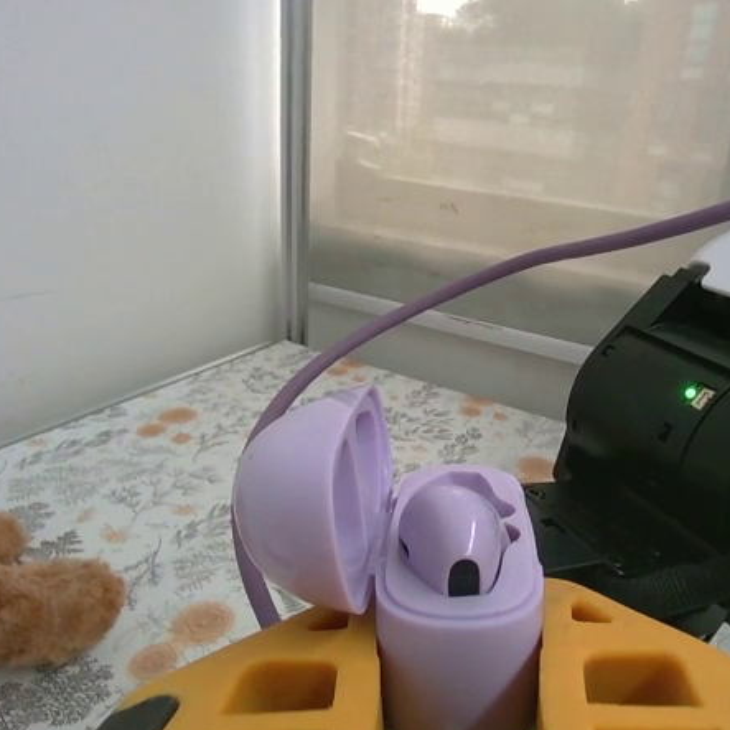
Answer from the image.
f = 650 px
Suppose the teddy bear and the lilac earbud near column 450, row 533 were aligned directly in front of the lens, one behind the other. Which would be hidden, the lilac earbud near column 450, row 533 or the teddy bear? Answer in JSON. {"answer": "the teddy bear"}
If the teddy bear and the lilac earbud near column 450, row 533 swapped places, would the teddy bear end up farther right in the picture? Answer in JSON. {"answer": "yes"}
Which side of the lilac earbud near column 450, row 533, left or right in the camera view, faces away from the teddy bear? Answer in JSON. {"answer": "right"}
